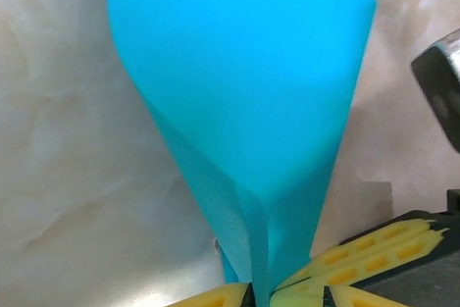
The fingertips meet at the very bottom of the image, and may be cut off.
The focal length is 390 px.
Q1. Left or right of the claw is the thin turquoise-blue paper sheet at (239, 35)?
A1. left

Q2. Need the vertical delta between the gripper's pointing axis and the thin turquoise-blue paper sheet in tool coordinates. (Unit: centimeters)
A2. up 5.4

